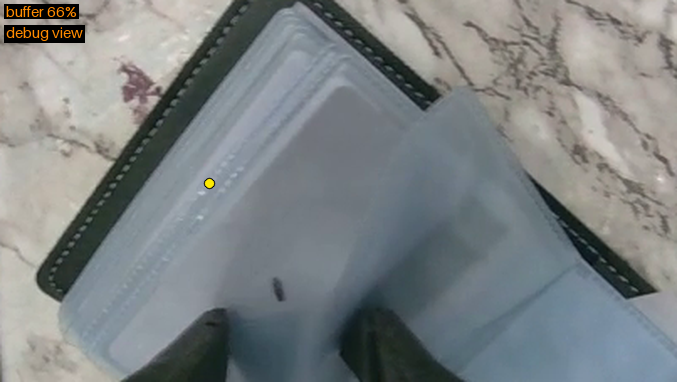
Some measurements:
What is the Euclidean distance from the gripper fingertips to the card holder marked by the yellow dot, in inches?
1.5 inches.
